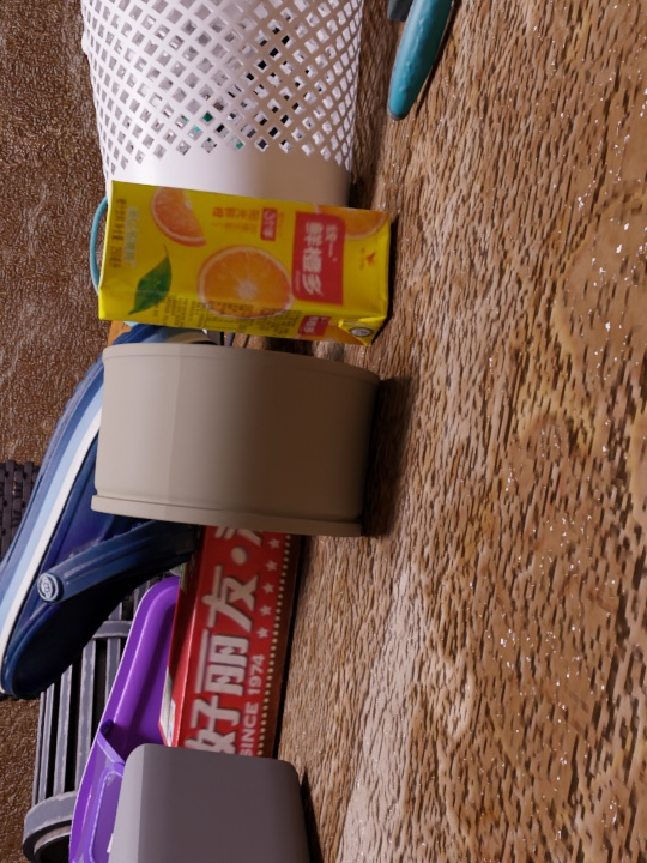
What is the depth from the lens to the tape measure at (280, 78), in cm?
74.0
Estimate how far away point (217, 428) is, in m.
0.469
